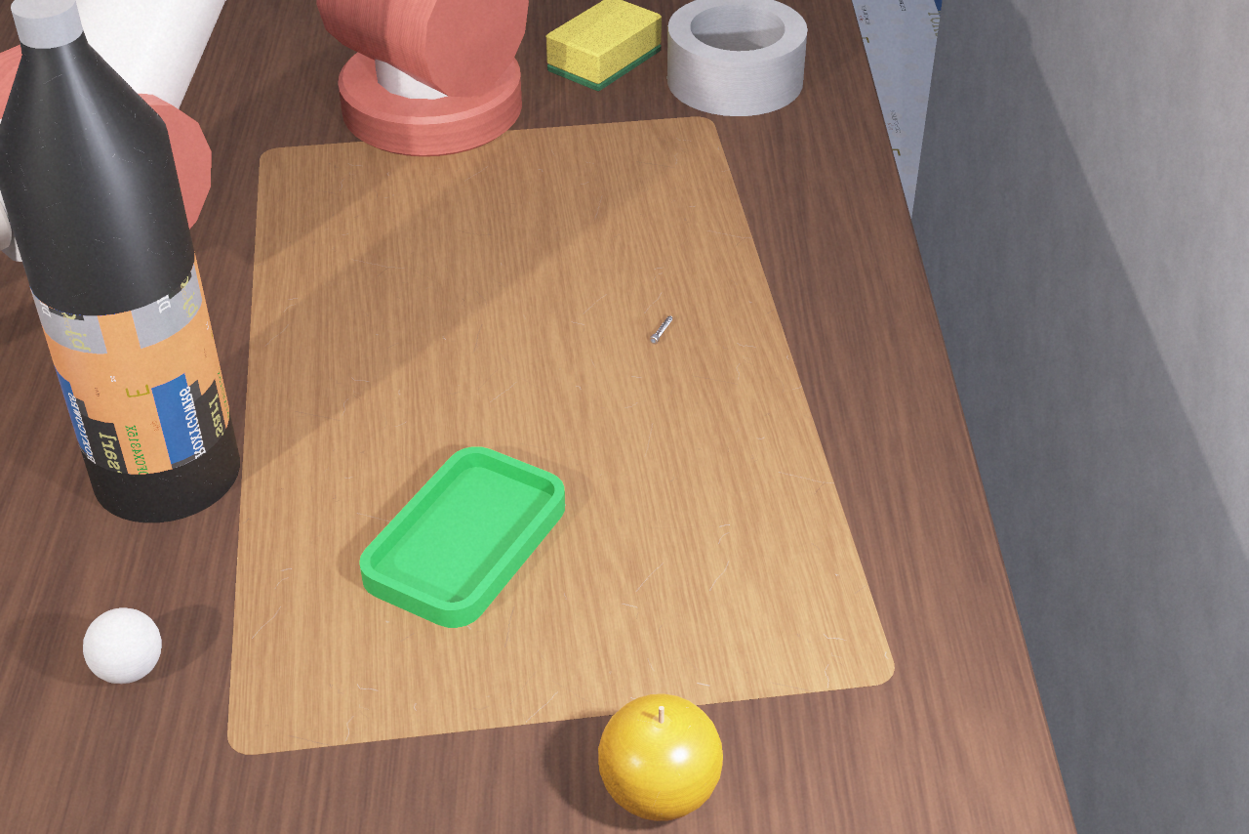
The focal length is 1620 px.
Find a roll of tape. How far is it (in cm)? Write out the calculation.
Location: (736, 71)
Edge pixels: (667, 58), (804, 58)
Size in pixels = 804 − 667 = 137 px
Real size ≈ 10.8 cm
Depth = focal length × real size ÷ size in pixels = 1620 × 10.8 ÷ 137 = 127.7 cm
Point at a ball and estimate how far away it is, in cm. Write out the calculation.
Location: (122, 646)
Edge pixels: (83, 646), (160, 646)
Size in pixels = 160 − 83 = 77 px
Real size ≈ 3.9 cm
Depth = focal length × real size ÷ size in pixels = 1620 × 3.9 ÷ 77 = 82.1 cm
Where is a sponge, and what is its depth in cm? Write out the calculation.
Location: (603, 43)
Edge pixels: (554, 73), (655, 13)
Size in pixels = √((655 − 554)² + (73 − 13)²) = 117 px
Real size ≈ 9.8 cm
Depth = focal length × real size ÷ size in pixels = 1620 × 9.8 ÷ 117 = 135.7 cm
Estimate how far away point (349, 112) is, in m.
1.25
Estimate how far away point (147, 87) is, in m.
1.00
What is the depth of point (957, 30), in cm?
200.0
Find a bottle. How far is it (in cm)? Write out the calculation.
Location: (113, 274)
Edge pixels: (26, 275), (191, 238)
Size in pixels = √((191 − 26)² + (275 − 238)²) = 169 px
Real size ≈ 8.6 cm
Depth = focal length × real size ÷ size in pixels = 1620 × 8.6 ÷ 169 = 82.4 cm
